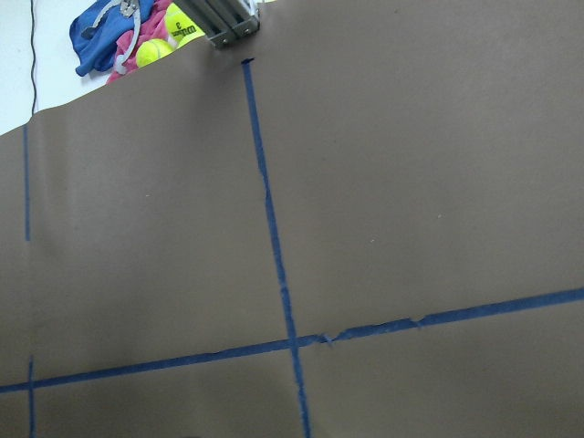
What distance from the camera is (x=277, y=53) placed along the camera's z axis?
20.09 inches

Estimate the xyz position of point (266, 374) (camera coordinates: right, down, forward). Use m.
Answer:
(-0.028, 0.168, 0.452)

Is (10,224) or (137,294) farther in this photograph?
(10,224)

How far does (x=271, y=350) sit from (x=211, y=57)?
37.3 cm

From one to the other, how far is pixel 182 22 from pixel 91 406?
556 millimetres

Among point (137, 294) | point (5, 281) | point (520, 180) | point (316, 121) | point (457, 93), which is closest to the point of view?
point (520, 180)

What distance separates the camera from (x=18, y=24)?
91.0 centimetres

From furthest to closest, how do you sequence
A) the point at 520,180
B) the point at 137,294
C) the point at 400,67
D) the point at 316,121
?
the point at 137,294 → the point at 316,121 → the point at 400,67 → the point at 520,180

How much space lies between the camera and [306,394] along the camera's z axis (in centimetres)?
43.2

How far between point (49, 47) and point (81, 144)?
1.249 ft

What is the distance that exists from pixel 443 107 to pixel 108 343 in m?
0.489

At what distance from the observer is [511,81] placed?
1.324ft

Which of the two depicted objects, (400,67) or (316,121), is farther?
(316,121)

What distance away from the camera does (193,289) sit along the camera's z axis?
50.5cm

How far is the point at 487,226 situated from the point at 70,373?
54.1 cm

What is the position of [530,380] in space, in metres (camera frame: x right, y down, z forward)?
(0.203, 0.139, 0.360)

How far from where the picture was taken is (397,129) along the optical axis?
1.441 ft

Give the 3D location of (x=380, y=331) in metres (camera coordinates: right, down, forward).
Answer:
(0.085, 0.112, 0.414)

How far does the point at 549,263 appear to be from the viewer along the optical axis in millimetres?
368

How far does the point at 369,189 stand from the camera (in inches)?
17.37

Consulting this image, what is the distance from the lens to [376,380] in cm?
40.8

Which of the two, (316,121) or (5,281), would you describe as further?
(5,281)

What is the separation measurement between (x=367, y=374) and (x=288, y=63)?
14.08 inches
